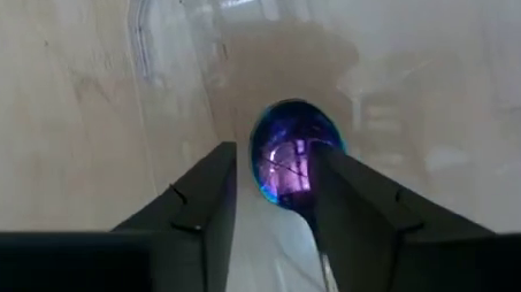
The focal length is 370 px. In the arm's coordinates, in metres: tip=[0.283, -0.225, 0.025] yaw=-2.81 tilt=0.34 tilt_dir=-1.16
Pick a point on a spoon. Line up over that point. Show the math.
Spoon: at (290, 159)
Going straight down, the gripper lands at: (270, 151)
Gap right in the image ≈ 0.007 m
Gap up in the image ≈ -0.002 m
Image right, in the arm's axes = (cos(yaw), sin(yaw)) = (cos(-2.81), sin(-2.81)) = (-0.946, -0.326)
Image up, in the arm's axes = (-sin(yaw), cos(yaw)) = (0.326, -0.946)
Move = gap right · image right + gap up · image up = 0.007 · (-0.946, -0.326) + (-0.002) · (0.326, -0.946) = (-0.007, 0.000) m
New position = tip + move = (0.283, -0.225) + (-0.007, 0.000) = (0.276, -0.225) m
Distance to move = √((-0.007)² + 0.000²) = 0.007 m
Already lined up (within 0.02 m)? 0.007 < 0.02, so yes
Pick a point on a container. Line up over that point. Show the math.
Container: at (418, 33)
Going straight down, the gripper lands at: (270, 151)
Gap right in the image ≈ 0.051 m
Gap up in the image ≈ 0.037 m
Image right, in the arm's axes = (cos(yaw), sin(yaw)) = (cos(-2.81), sin(-2.81)) = (-0.946, -0.326)
Image up, in the arm's axes = (-sin(yaw), cos(yaw)) = (0.326, -0.946)
Move = gap right · image right + gap up · image up = 0.051 · (-0.946, -0.326) + 0.037 · (0.326, -0.946) = (-0.036, -0.052) m
New position = tip + move = (0.283, -0.225) + (-0.036, -0.052) = (0.247, -0.277) m
Distance to move = √((-0.036)² + (-0.052)²) = 0.063 m
Already lined up (within 0.02 m)? 0.063 ≥ 0.02, so no
